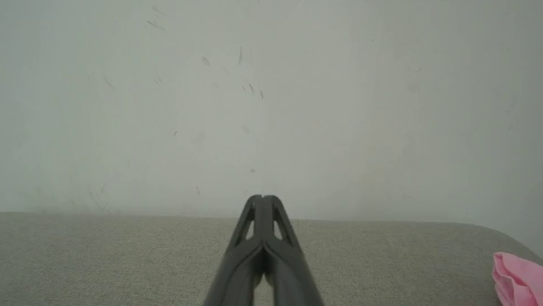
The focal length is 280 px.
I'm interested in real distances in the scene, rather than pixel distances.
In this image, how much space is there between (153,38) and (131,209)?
390 mm

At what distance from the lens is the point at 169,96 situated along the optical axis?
1.755 ft

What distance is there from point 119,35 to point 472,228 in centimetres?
69.8

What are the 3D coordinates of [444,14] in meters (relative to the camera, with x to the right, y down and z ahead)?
(0.271, -0.218, 0.447)

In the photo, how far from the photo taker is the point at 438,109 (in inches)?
19.69

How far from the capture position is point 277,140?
0.548 metres

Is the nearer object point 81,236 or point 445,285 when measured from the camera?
point 445,285

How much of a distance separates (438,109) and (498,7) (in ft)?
0.563

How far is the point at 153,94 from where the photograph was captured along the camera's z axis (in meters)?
0.536

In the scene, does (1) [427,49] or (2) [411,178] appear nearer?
(1) [427,49]

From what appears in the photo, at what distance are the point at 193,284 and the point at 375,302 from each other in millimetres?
204

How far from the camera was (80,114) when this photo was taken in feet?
1.857

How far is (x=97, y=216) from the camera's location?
1.618ft

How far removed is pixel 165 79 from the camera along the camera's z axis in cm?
52.4

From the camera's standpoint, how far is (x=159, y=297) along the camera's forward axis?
29.5cm

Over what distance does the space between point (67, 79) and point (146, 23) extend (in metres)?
0.209

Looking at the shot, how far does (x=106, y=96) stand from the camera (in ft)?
1.794

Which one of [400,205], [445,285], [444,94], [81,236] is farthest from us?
[400,205]

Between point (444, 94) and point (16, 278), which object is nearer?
point (16, 278)

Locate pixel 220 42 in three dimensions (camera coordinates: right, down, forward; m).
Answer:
(-0.090, -0.192, 0.491)

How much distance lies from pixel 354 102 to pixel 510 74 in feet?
0.846

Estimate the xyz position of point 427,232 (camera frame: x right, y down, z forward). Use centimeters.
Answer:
(24.3, 12.4, 43.3)

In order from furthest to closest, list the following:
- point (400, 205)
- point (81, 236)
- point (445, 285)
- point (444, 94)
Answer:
1. point (400, 205)
2. point (444, 94)
3. point (81, 236)
4. point (445, 285)
